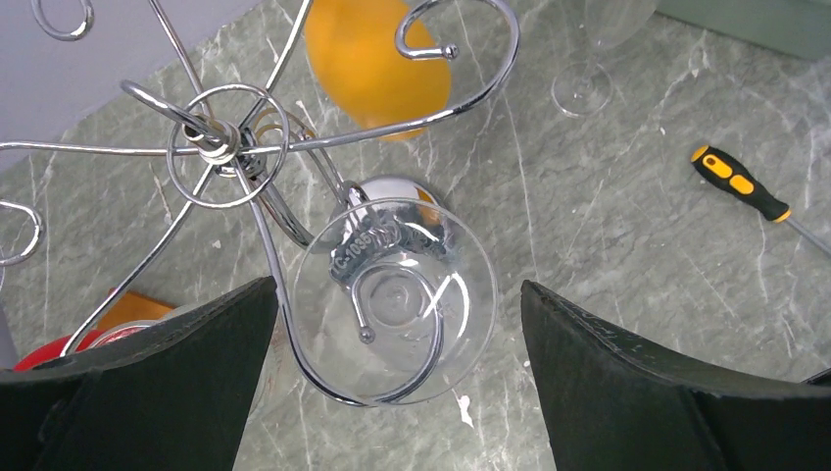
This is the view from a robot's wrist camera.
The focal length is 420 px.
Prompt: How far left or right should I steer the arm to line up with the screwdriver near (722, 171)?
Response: right: 12.2 inches

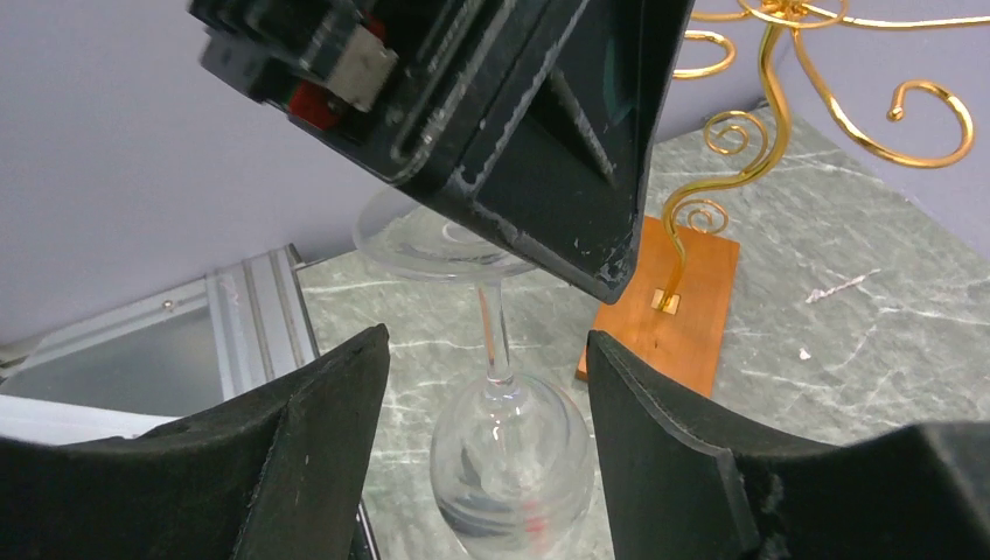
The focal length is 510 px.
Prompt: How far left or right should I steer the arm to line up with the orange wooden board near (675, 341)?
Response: right: 6.6 inches

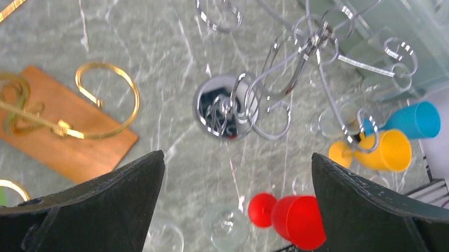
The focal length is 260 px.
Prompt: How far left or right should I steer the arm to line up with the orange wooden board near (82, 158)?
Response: left: 10.9 inches

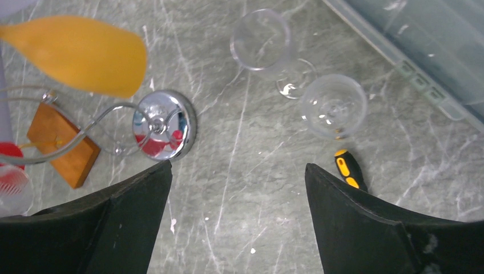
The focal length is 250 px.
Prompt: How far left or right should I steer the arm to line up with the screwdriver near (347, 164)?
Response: right: 6.1 inches

